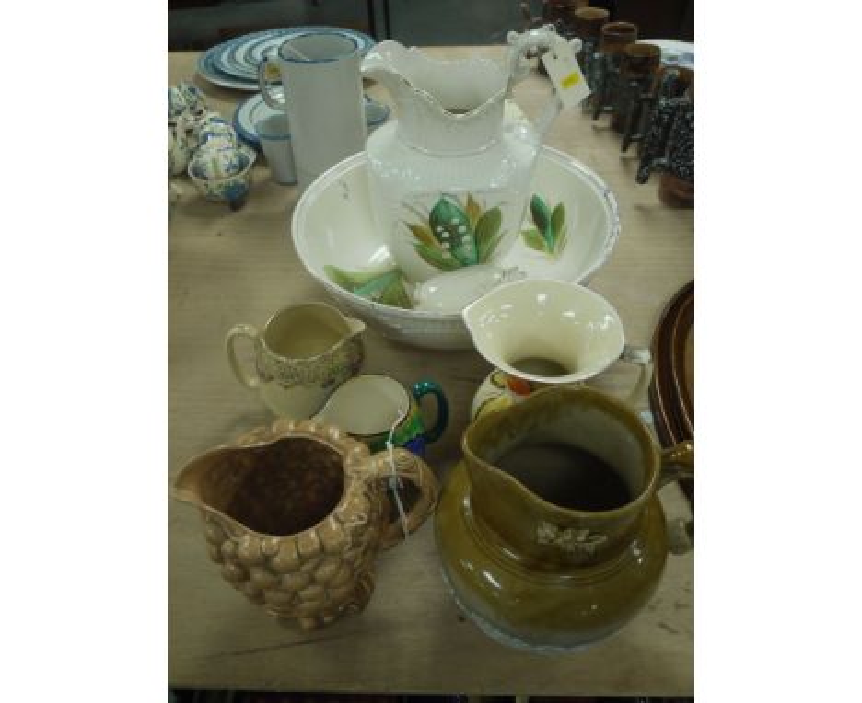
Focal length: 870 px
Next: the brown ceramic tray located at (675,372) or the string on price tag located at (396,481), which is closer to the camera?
The string on price tag
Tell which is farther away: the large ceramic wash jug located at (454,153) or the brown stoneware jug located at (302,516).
The large ceramic wash jug
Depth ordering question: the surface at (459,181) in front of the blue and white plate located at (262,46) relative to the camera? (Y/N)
Y
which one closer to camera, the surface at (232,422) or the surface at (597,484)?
The surface at (597,484)
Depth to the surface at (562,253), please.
~0.961 meters
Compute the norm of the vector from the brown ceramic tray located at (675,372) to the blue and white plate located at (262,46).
~0.918 meters
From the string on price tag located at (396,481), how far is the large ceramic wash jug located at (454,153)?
~0.326 meters
